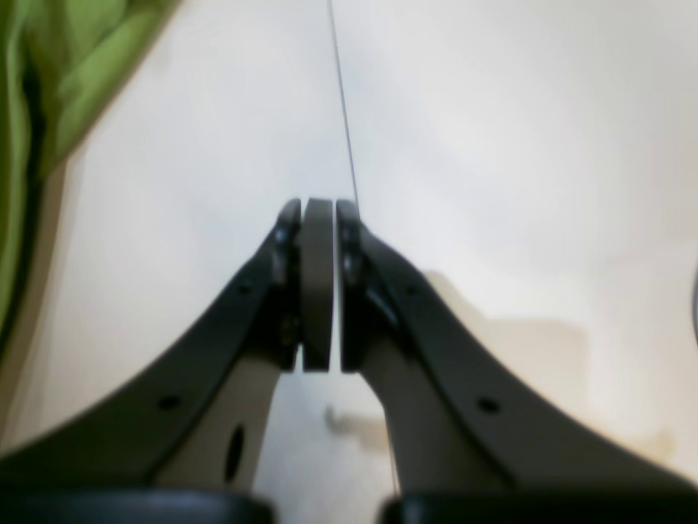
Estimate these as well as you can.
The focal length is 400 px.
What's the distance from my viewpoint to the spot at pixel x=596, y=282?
Approx. 8.2 in.
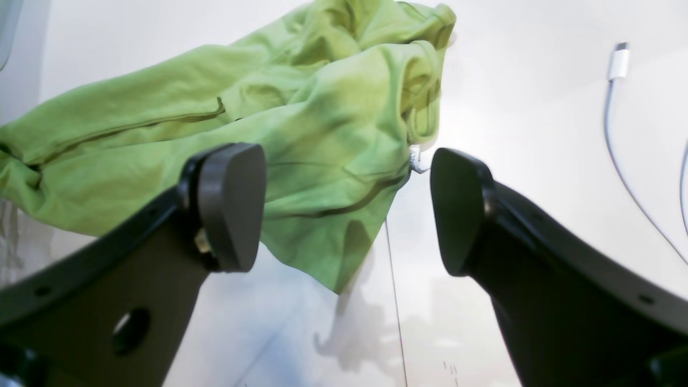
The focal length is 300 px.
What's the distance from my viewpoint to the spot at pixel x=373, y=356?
Approx. 8.9 in.
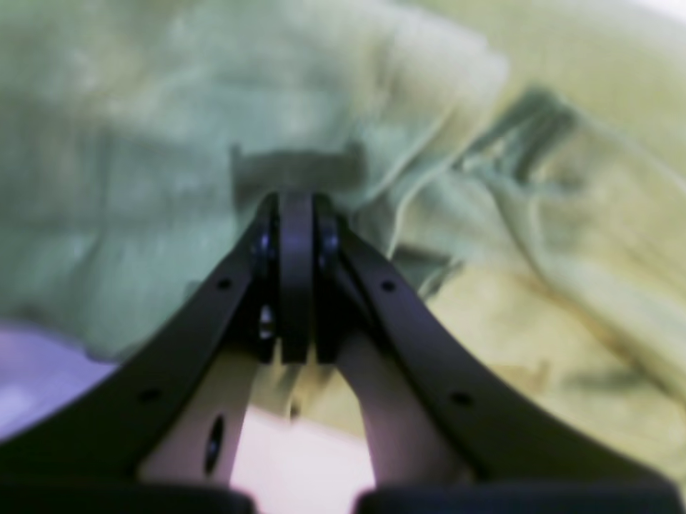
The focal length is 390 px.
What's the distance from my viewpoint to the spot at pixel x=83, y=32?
Approx. 4.2 in.
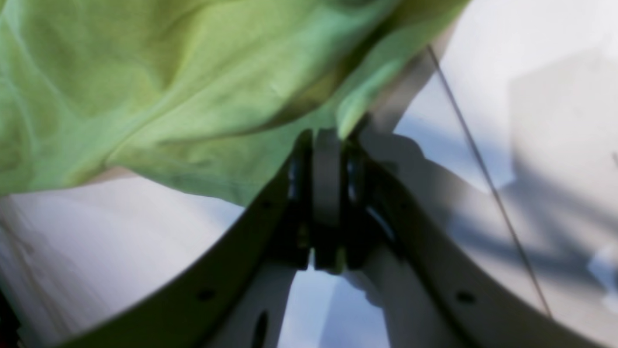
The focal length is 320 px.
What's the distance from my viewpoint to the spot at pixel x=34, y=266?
Approx. 15.8 in.
